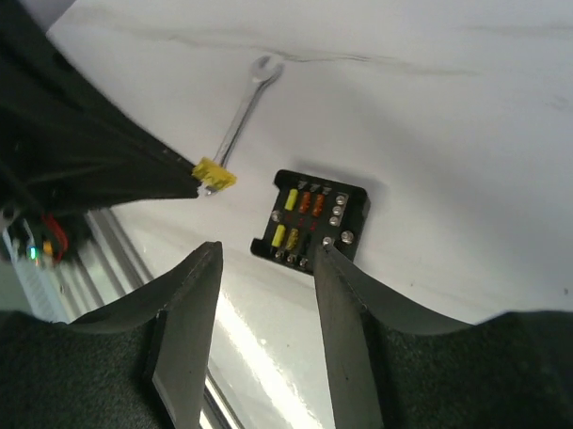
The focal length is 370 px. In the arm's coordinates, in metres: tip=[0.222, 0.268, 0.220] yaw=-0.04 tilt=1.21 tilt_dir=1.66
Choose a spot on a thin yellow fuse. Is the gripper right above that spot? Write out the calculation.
Thin yellow fuse: pixel (294, 193)
Going straight down, the gripper lands at: (343, 290)
Gap right in the image ~ -0.033 m
Gap up in the image ~ 0.085 m
Image right, in the arm's axes = (cos(yaw), sin(yaw)) = (cos(-0.04), sin(-0.04)) = (0.999, -0.040)
Image up, in the arm's axes = (-sin(yaw), cos(yaw)) = (0.040, 0.999)
Move = gap right * image right + gap up * image up = -0.033 * (0.999, -0.040) + 0.085 * (0.040, 0.999) = (-0.030, 0.086) m
Target = tip + move = (0.222, 0.268) + (-0.030, 0.086) = (0.192, 0.354) m
Length of the move = sqrt((-0.030)**2 + 0.086**2) = 0.091 m
Lined up (within 0.02 m)? 0.091 >= 0.02, so no
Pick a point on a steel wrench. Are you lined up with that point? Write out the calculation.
Steel wrench: pixel (262, 76)
Going straight down, the gripper lands at: (343, 290)
Gap right in the image ~ -0.075 m
Gap up in the image ~ 0.238 m
Image right, in the arm's axes = (cos(yaw), sin(yaw)) = (cos(-0.04), sin(-0.04)) = (0.999, -0.040)
Image up, in the arm's axes = (-sin(yaw), cos(yaw)) = (0.040, 0.999)
Move = gap right * image right + gap up * image up = -0.075 * (0.999, -0.040) + 0.238 * (0.040, 0.999) = (-0.065, 0.241) m
Target = tip + move = (0.222, 0.268) + (-0.065, 0.241) = (0.157, 0.509) m
Length of the move = sqrt((-0.065)**2 + 0.241**2) = 0.250 m
Lined up (within 0.02 m)? 0.250 >= 0.02, so no
